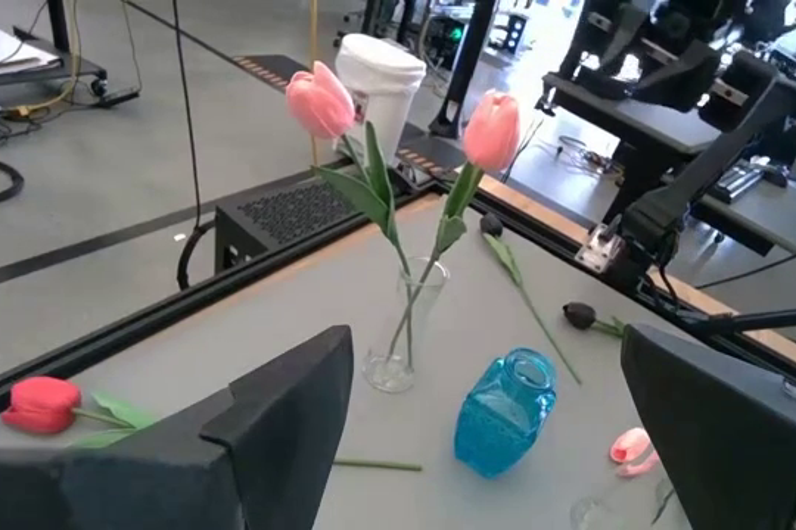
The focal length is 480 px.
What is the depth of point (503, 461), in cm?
41.4
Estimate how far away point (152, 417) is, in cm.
39.6
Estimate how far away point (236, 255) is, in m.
1.125
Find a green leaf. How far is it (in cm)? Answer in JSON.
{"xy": [121, 410], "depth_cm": 38.3}
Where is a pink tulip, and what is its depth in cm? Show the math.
Position in the image: (317, 96)
Edges: (298, 120), (341, 86)
Size in pixels = √((341 − 298)² + (120 − 86)²) = 55 px
True size ≈ 3.3 cm
Distance = focal length × true size / size in pixels = 480 × 3.3 / 55 = 28.8 cm
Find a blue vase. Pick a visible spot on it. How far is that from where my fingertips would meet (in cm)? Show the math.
Where the fingertips would meet: at (485, 353), depth ≈ 11.0 cm
Blue vase: at (512, 398), depth ≈ 39.1 cm
Ahead = object depth − fingertip depth = 39.1 − 11.0 = 28.1 cm
Right of the fingertips ≈ 4.8 cm
Down from the fingertips ≈ 8.6 cm
Total distance = √(ahead² + right² + down²) = √(28.1² + 4.8² + 8.6²) = 29.8 cm
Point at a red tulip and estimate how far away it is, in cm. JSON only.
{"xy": [46, 396], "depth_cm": 36.1}
